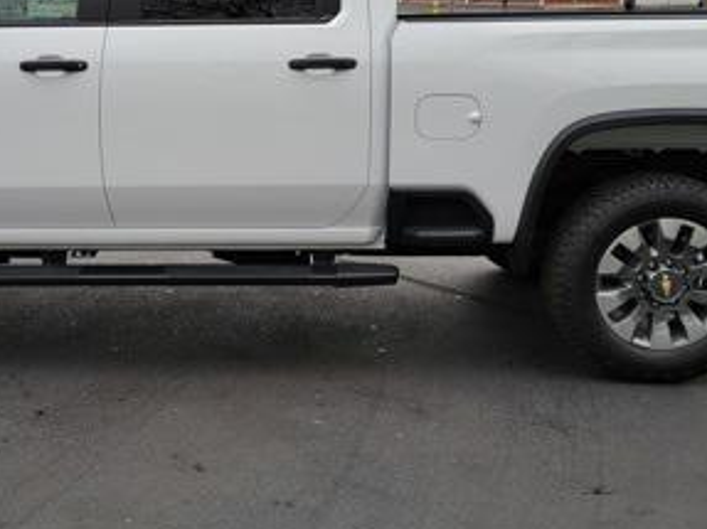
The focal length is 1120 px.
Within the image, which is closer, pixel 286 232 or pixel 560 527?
pixel 560 527

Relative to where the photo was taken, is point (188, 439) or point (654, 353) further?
point (654, 353)

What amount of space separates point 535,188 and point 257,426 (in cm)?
152

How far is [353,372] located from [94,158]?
148cm

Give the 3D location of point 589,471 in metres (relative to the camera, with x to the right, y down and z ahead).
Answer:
(0.82, 0.72, 4.15)

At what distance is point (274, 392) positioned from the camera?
4.73m

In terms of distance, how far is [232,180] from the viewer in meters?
4.62

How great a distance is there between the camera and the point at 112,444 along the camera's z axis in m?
4.13

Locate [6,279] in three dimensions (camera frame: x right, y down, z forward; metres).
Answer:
(-1.44, 0.07, 4.56)

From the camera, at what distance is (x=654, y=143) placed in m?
4.94

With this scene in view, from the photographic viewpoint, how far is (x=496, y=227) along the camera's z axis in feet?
15.8

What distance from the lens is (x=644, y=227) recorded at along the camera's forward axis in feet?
16.1

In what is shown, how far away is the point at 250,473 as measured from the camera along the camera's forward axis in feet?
13.0

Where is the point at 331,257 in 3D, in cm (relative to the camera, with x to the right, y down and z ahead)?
(-10, -3, 494)

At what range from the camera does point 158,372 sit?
4.89 m

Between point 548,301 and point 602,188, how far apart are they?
536mm

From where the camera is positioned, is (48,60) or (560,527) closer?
(560,527)

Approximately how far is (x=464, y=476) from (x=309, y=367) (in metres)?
1.20

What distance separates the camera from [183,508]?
145 inches

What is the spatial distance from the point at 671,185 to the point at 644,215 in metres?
0.18

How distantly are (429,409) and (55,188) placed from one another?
1.78 meters
